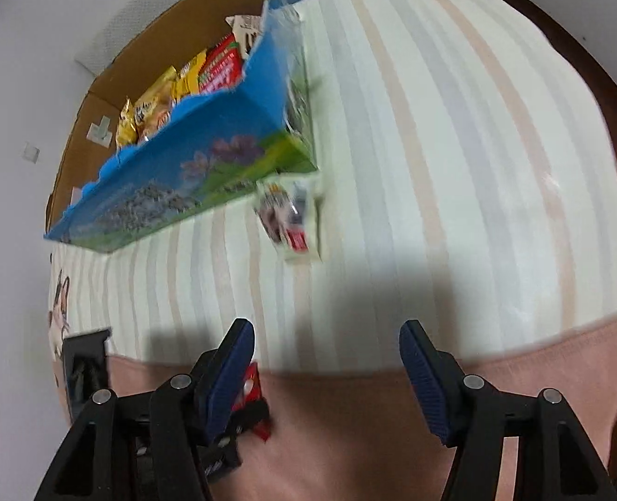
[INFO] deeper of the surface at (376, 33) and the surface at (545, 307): The surface at (376, 33).
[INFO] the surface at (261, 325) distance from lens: 9.1 inches.
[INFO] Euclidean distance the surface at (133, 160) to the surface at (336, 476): 11.6 inches.
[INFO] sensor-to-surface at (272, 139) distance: 7.2 inches.
